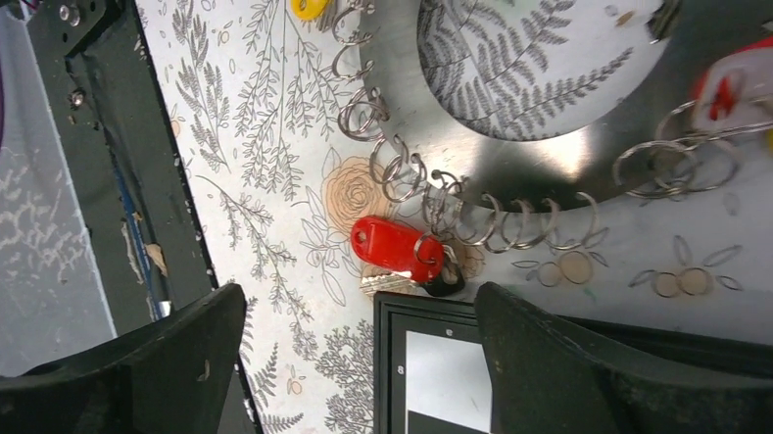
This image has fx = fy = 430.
gap fingertips the chessboard located at column 436, row 411 - 68mm.
